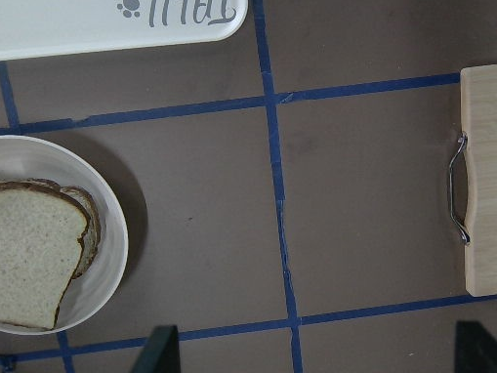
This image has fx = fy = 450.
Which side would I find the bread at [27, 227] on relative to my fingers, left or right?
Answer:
left
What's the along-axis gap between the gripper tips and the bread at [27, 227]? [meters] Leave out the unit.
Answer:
0.248
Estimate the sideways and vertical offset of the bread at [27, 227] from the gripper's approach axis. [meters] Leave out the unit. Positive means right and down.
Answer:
[-0.241, 0.022]
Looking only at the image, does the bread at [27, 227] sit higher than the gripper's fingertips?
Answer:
yes
